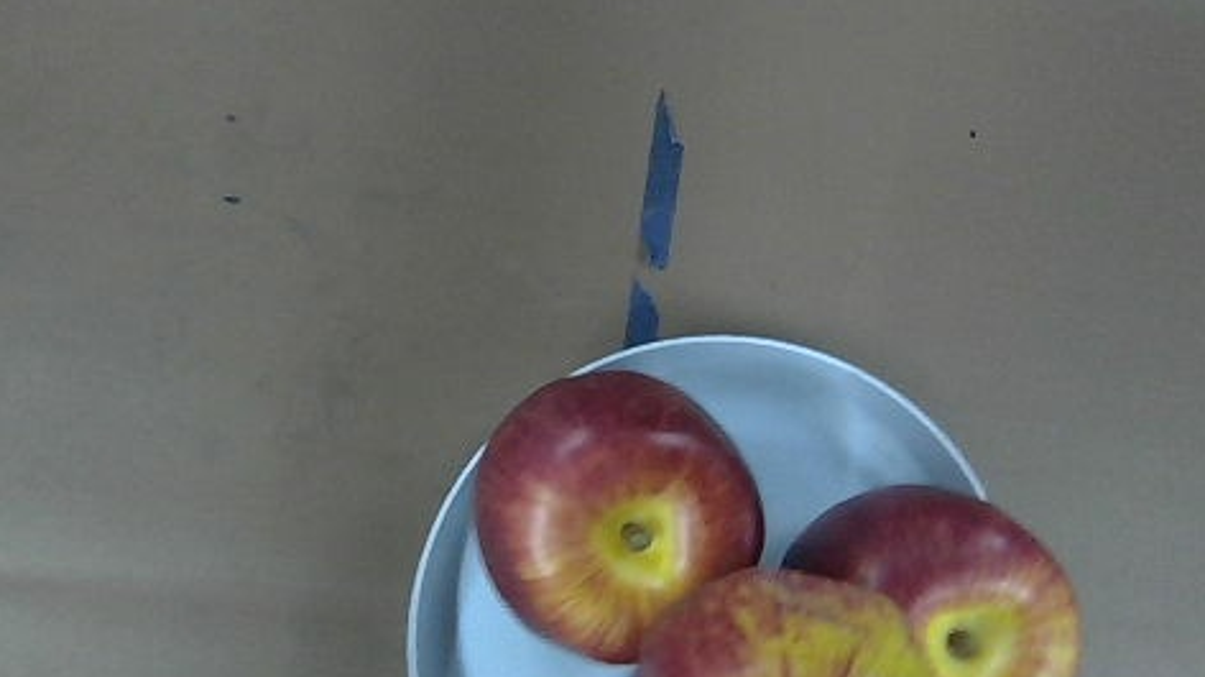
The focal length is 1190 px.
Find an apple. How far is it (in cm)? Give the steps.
Position in the image: (613, 494)
Edge pixels: (502, 592), (714, 420)
Apparent size = √((714 - 502)² + (592 - 420)²) = 273 px
True size ≈ 6.8 cm
Depth = focal length × true size / apparent size = 1190 × 6.8 / 273 = 29.6 cm
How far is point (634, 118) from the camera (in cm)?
35.2
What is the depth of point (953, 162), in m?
0.359
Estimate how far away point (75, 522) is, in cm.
34.9
